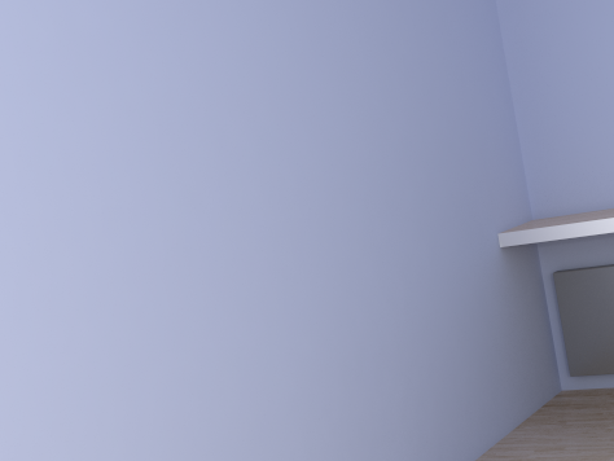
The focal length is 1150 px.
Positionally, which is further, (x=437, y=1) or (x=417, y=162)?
(x=437, y=1)

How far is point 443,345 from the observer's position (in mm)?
4536

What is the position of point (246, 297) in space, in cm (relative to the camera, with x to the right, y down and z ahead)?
(-18, 20, 342)

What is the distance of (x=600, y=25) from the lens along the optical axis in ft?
17.3

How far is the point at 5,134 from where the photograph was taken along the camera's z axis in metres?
2.67

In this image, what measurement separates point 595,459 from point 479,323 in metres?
0.77

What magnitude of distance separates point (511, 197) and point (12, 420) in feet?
10.7

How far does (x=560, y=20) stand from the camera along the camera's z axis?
17.6 ft

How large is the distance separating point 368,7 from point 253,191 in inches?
45.7

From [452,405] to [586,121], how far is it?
1.61 meters

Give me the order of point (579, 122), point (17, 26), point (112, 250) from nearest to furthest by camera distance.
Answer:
1. point (17, 26)
2. point (112, 250)
3. point (579, 122)

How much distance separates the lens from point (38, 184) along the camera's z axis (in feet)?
8.99

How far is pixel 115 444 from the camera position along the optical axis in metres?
2.85

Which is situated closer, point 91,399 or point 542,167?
point 91,399

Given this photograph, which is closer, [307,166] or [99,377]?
[99,377]

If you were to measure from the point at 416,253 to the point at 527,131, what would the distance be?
53.3 inches

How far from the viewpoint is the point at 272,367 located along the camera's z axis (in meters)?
3.49

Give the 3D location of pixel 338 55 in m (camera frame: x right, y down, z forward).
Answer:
(0.11, -0.62, 4.11)

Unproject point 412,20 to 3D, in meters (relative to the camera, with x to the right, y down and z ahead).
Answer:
(0.42, -0.84, 4.68)

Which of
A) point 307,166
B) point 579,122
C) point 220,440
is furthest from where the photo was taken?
point 579,122

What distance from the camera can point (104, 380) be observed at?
2.84m

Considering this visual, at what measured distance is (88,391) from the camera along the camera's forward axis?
2.79 m

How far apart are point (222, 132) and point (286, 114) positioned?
39cm
